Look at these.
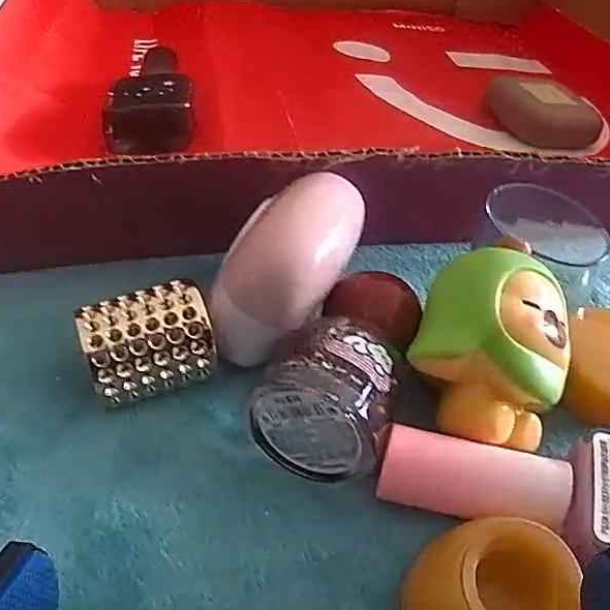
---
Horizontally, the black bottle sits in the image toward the left.
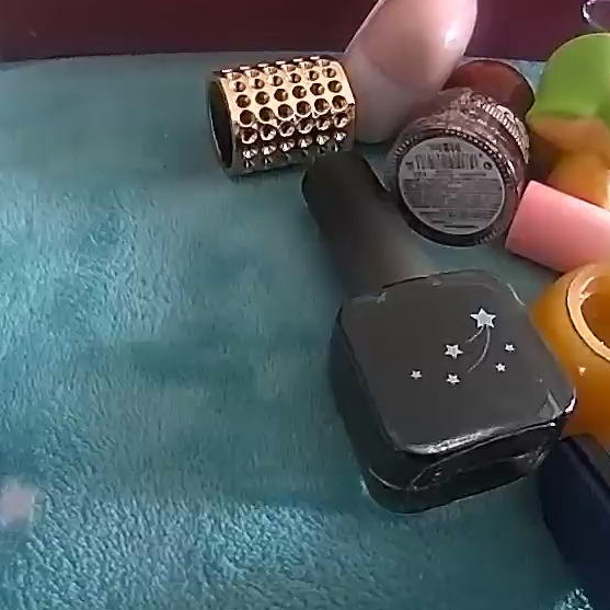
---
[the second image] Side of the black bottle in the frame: right.
